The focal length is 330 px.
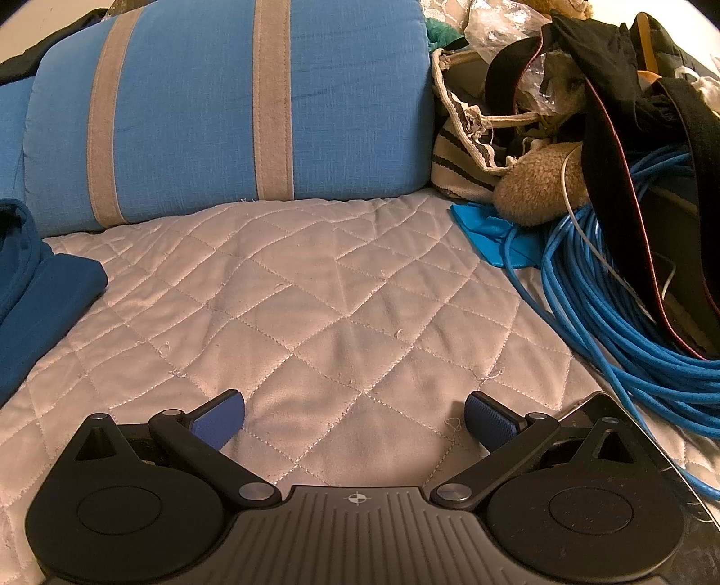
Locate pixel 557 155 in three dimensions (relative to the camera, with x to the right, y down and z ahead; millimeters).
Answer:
(186, -148, 248)

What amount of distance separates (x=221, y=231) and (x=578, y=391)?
29.0cm

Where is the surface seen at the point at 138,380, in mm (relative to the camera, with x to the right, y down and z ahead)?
(-117, 35, 151)

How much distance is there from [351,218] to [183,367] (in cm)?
21.8

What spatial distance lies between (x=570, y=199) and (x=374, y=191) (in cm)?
21.7

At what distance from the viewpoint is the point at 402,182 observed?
37.1 cm

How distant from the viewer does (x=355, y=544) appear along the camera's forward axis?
0.044m

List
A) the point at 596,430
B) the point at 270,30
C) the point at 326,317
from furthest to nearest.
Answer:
the point at 270,30, the point at 326,317, the point at 596,430

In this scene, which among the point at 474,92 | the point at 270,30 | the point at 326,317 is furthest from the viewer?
the point at 474,92

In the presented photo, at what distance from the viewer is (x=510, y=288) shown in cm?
23.2

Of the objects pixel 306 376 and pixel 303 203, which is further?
pixel 303 203

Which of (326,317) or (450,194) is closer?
(326,317)

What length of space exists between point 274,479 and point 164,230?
11.64 inches

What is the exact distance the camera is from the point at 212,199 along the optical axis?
1.118 feet

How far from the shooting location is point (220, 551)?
0.129 feet

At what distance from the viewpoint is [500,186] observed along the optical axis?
29.8 centimetres

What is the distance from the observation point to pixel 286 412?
0.140 metres

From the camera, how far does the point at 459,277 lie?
24.0cm

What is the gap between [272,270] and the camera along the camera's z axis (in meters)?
0.228

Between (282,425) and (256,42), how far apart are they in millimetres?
389

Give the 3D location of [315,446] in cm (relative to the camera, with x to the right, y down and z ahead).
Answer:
(-1.7, 5.2, 12.7)

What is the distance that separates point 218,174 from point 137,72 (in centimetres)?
18.6

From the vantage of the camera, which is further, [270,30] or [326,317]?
[270,30]
